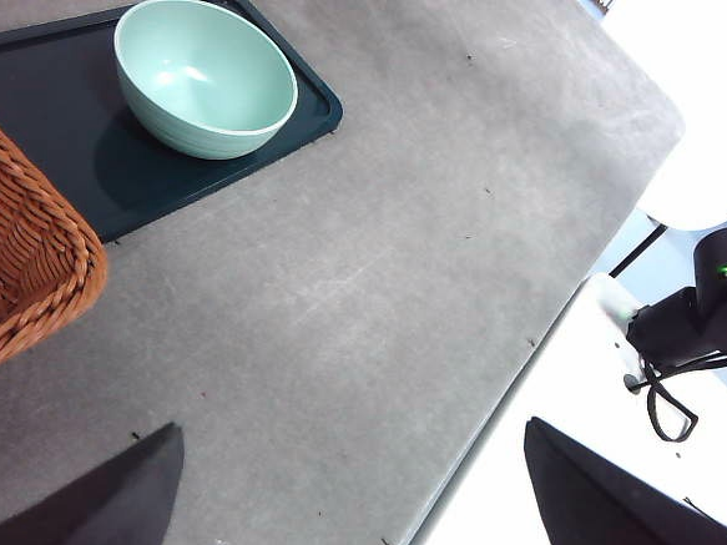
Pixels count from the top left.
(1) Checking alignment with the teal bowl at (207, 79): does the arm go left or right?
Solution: left
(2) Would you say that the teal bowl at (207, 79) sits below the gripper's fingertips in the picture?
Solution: no
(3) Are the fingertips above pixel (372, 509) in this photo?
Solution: yes
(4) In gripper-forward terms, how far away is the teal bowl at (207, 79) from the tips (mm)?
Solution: 365
